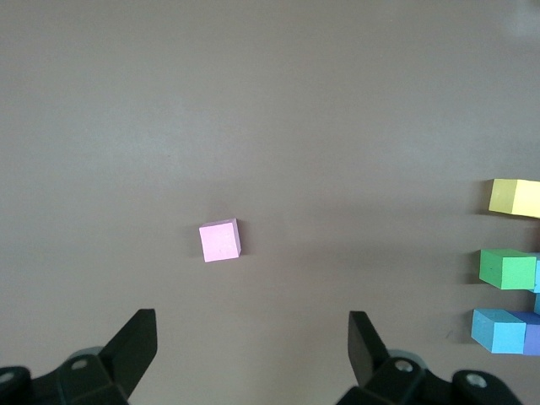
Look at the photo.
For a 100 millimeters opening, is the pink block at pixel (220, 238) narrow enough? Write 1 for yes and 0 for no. 1
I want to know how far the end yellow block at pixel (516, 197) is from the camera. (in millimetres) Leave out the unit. 556
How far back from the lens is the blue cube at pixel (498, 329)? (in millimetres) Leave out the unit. 592
